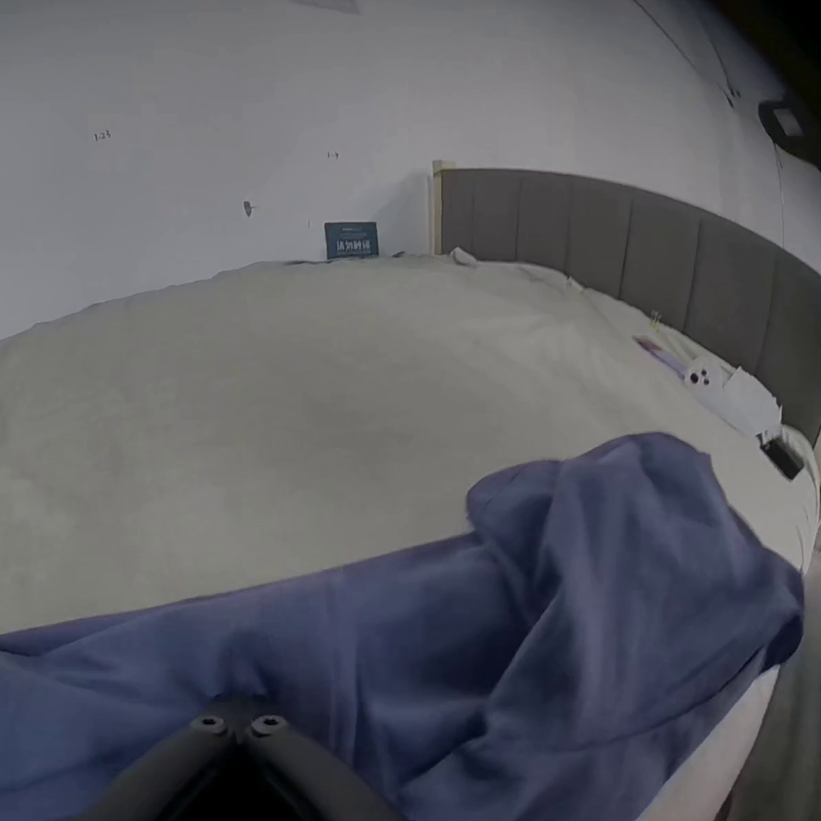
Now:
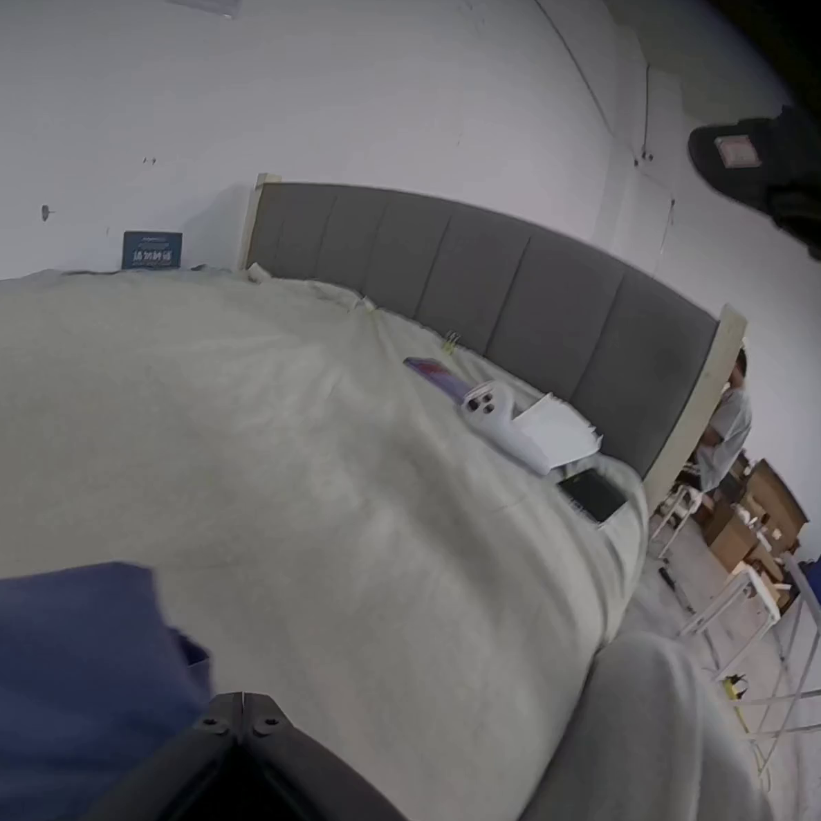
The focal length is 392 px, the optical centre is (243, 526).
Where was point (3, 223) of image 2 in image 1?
[208, 220]
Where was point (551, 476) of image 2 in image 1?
[755, 442]
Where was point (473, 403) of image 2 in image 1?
[694, 377]
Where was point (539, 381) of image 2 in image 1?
[730, 356]
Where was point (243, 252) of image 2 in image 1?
[435, 238]
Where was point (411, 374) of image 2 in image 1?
[640, 351]
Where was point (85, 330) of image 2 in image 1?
[383, 308]
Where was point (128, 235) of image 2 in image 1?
[329, 226]
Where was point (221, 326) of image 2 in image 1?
[488, 307]
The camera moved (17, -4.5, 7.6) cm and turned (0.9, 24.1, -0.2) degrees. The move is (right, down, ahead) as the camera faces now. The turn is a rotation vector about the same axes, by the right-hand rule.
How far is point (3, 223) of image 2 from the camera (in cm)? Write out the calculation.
In image 1: (208, 220)
Lens distortion: too large to triangulate
Depth ~ 64.8 cm
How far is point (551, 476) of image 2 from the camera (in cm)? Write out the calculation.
In image 1: (755, 442)
Lens distortion: too large to triangulate
Depth ~ 35.7 cm
